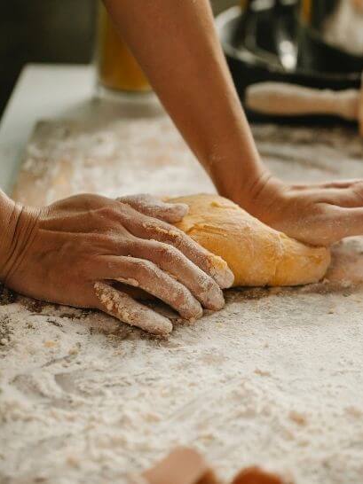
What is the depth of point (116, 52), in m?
1.271
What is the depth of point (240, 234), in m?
0.955
